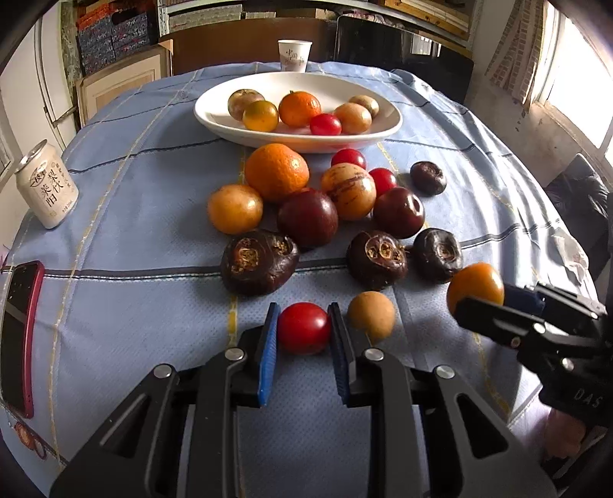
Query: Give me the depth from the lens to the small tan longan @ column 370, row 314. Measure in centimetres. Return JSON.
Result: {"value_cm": 11.4}
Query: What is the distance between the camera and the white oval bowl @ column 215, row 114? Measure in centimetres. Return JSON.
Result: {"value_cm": 24.4}
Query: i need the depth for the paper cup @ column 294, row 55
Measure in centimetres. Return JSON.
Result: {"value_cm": 36.0}
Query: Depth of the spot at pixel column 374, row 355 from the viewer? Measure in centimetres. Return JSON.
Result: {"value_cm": 7.7}
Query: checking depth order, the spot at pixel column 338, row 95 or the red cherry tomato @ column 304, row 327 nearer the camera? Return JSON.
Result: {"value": "red cherry tomato @ column 304, row 327"}
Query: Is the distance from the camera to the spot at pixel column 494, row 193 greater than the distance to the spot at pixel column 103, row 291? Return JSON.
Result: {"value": true}
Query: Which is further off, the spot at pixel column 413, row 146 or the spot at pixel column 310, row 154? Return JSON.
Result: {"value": "spot at pixel column 413, row 146"}
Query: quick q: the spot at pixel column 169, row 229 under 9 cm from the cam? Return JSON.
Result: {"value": false}
